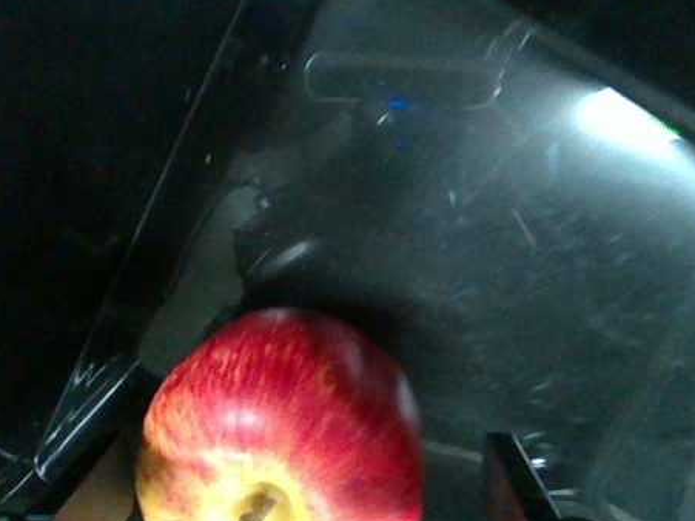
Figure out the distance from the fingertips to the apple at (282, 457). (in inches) 1.5 in
